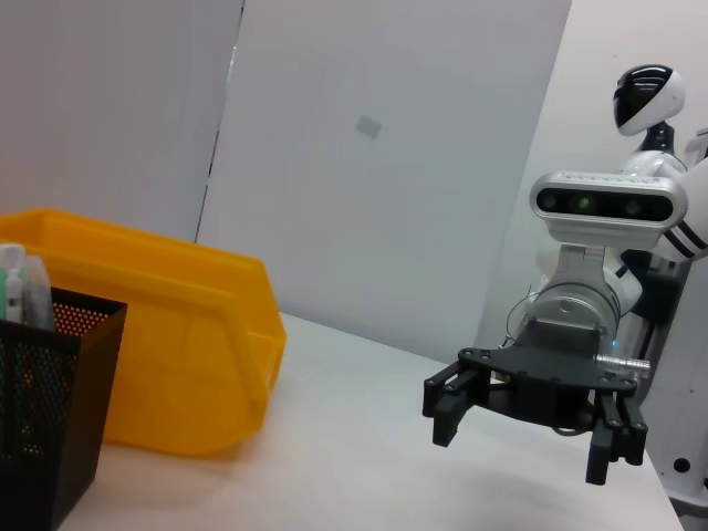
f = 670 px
quick q: point (x=666, y=276) farther from cam than point (x=639, y=51)?
no

Point (x=374, y=372) is how far from the camera, in mm? Roughly is fine.
approx. 742mm

Please tell me the depth of point (x=170, y=189) as seen from the camera. Use mm. Roughly is fine.
approx. 835mm

Report the depth value at point (x=227, y=267). Use mm. Roughly is fine.
approx. 550mm

I wonder if point (x=152, y=381) is further away from the camera than point (x=441, y=85).
no

